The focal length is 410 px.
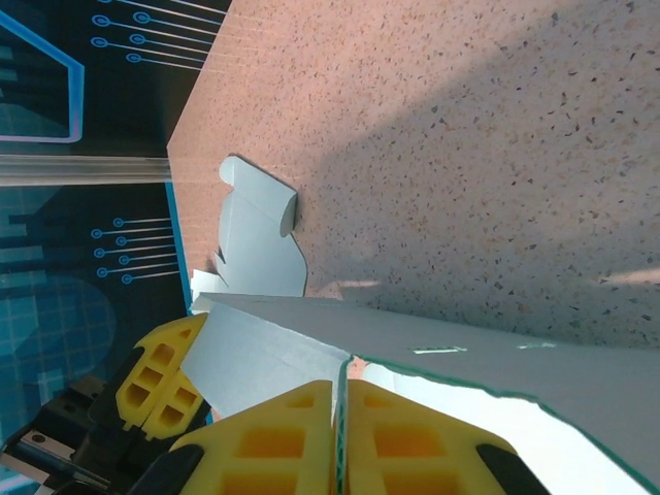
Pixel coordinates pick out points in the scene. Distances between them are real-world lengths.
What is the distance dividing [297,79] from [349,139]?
93 mm

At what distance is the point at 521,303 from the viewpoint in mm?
200

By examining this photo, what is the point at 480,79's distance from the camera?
0.206 m

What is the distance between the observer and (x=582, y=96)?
16.8 cm

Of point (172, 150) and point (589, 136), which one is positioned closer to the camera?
point (589, 136)

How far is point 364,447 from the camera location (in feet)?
0.206

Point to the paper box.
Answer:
(495,356)

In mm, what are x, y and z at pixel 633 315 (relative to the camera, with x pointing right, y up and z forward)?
(121, -25, 161)

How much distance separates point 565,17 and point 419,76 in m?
0.084

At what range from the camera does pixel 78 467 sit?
192 millimetres

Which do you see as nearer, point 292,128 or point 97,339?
point 292,128

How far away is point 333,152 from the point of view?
0.318m

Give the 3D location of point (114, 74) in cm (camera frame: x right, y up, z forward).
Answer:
(-28.8, 23.6, 53.2)

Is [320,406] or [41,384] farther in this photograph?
[41,384]

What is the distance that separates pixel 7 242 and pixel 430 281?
73.8 centimetres

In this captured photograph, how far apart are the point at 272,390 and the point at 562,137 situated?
16.0 cm

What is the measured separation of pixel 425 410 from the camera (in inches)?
2.93

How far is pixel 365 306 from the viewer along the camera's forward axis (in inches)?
11.98
